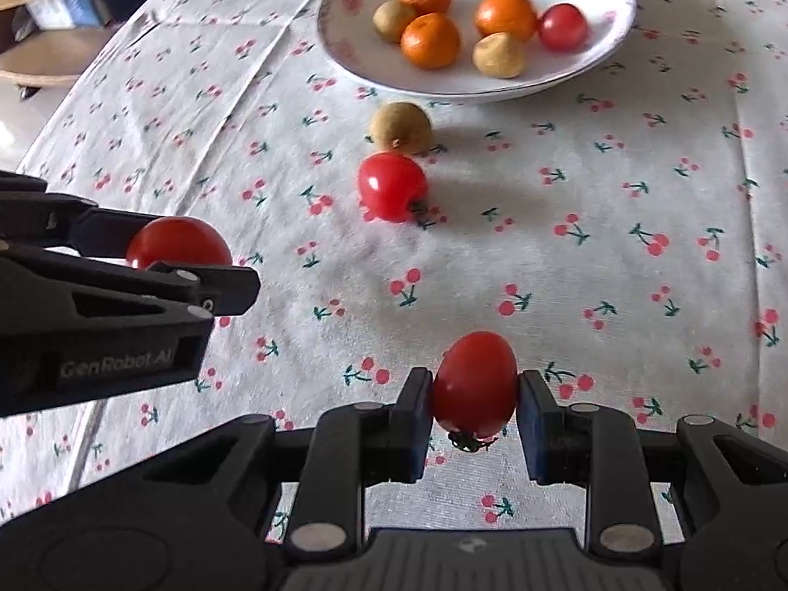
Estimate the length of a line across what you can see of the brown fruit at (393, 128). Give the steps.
Physical span ≈ 3.0 cm
Edges: (369, 128), (432, 128)
Span in the image = 432 − 369 = 63 px
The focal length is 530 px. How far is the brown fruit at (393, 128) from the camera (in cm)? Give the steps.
Distance = focal length × physical span ÷ span in the image = 530 × 3.0 ÷ 63 = 25.2 cm
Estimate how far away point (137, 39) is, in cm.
33.9
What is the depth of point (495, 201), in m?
0.244
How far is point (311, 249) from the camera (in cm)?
23.7
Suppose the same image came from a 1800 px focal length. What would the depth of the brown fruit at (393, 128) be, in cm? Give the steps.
Distance = focal length × physical span ÷ span in the image = 1800 × 3.0 ÷ 63 = 85.7 cm
